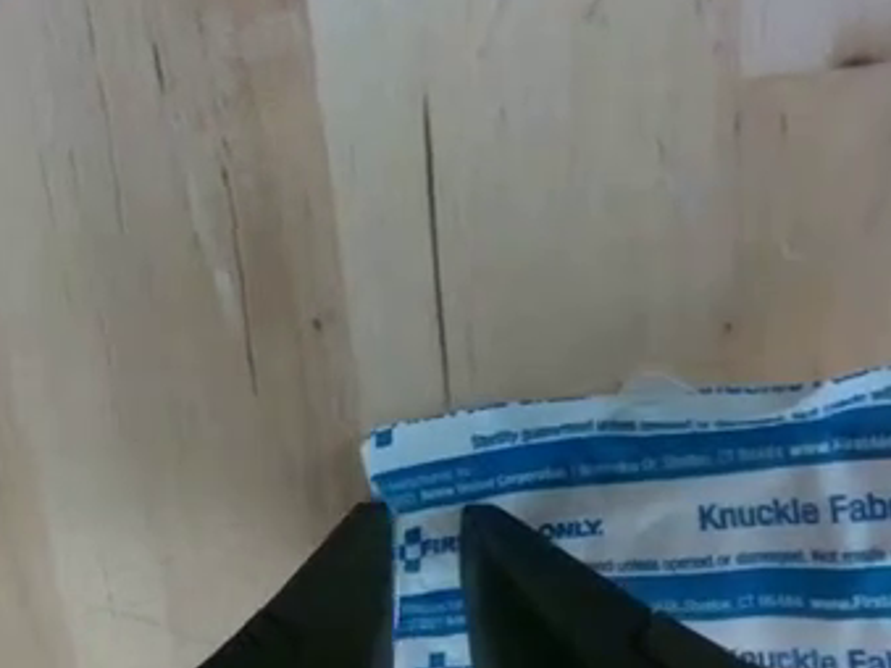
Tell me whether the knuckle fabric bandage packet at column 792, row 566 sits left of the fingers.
no
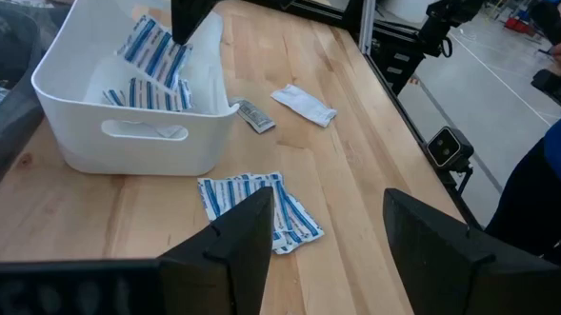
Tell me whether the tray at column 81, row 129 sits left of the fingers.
yes
